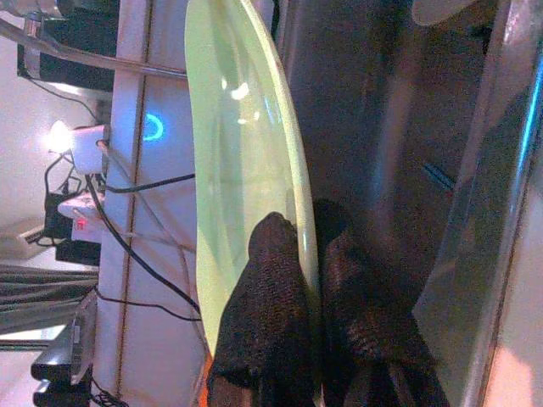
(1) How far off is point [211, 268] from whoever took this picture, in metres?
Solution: 0.245 m, roughly.
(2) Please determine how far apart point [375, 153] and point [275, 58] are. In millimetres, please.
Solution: Straight line: 444 mm.
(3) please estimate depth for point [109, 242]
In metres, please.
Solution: Around 0.521 m.
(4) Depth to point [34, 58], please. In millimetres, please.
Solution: Looks like 581 mm.
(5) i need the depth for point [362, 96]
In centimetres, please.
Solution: Point [362, 96] sits about 49.5 cm away.
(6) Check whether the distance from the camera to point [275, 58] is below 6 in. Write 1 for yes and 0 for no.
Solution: 1
